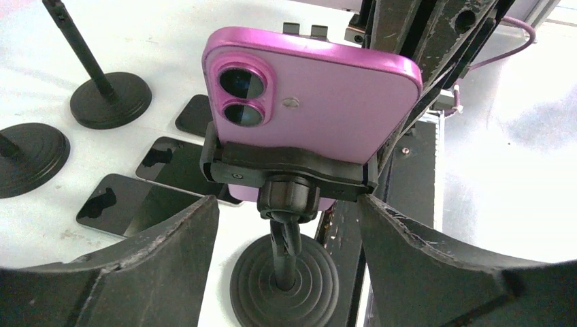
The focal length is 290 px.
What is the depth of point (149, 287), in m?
0.079
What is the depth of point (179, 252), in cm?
9.9
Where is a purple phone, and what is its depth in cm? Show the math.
Position in the image: (317, 95)
Opposite edges: (206, 81), (408, 110)
Size in pixels = sqrt((408 - 206)^2 + (110 - 81)^2) = 204 px
True size: about 6.8 cm
Depth = focal length * true size / size in pixels = 290 * 6.8 / 204 = 9.7 cm
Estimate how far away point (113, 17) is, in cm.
58.8
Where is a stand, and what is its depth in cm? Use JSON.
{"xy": [35, 146], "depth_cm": 37.9}
